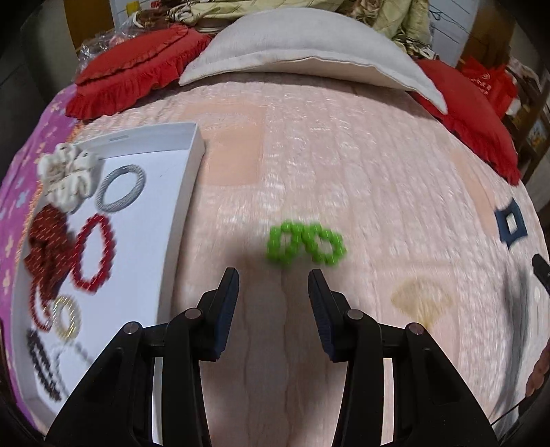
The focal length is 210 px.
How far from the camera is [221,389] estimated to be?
108 mm

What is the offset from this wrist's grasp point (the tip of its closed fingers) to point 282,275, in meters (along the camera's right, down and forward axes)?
(0.008, 0.001, 0.017)

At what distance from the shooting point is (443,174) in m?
0.208

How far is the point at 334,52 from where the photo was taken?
209 millimetres

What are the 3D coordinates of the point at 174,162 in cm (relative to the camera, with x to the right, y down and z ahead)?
(-9.5, -6.1, 18.6)

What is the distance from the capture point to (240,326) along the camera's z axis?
0.425ft

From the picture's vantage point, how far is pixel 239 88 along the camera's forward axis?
255mm

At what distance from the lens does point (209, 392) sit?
106mm

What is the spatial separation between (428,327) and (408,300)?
3.6 centimetres

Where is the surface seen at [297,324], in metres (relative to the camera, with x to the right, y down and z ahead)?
(0.017, 0.068, 0.132)

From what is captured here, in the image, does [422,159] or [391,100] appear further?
[391,100]

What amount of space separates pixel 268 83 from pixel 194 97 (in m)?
0.110

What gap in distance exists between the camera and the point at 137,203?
0.537 ft

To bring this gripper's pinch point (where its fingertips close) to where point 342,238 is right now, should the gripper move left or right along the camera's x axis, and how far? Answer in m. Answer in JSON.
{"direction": "right", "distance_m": 0.056}

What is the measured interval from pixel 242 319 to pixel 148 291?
0.239 ft

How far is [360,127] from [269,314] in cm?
23.5

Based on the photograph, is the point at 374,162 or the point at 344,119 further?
the point at 344,119

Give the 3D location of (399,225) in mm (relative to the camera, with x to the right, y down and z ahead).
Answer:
(118, 1, 170)

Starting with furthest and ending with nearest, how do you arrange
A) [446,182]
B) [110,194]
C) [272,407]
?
[446,182]
[110,194]
[272,407]

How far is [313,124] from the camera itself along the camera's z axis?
22.3 cm

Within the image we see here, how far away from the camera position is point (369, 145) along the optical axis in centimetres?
21.5

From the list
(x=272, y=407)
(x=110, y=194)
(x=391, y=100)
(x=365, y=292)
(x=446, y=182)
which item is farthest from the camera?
(x=391, y=100)

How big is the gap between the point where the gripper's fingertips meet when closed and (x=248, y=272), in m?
0.023

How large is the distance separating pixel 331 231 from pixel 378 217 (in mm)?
50

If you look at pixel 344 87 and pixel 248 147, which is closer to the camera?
pixel 248 147

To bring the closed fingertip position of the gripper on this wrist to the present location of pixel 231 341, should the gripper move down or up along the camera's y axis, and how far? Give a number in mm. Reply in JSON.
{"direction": "down", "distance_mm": 43}

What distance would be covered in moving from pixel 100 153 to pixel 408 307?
35.8cm
